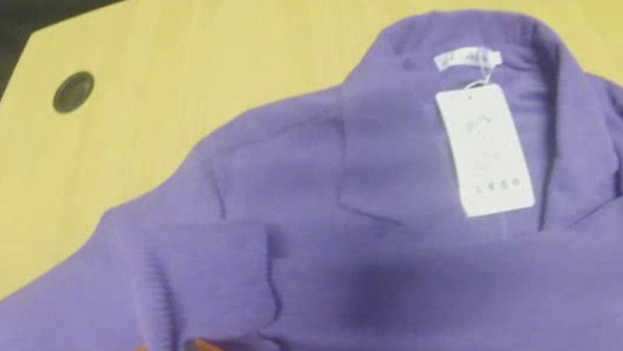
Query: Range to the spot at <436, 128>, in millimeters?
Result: The spot at <436, 128> sits about 244 mm away.
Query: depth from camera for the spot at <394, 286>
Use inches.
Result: It's roughly 8.2 in from the lens.
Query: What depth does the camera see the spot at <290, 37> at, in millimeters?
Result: Close to 320 mm.
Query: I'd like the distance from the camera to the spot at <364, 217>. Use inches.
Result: It's roughly 9.1 in from the lens.
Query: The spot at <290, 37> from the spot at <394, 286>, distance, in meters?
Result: 0.242 m or so.
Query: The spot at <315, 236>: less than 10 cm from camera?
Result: No
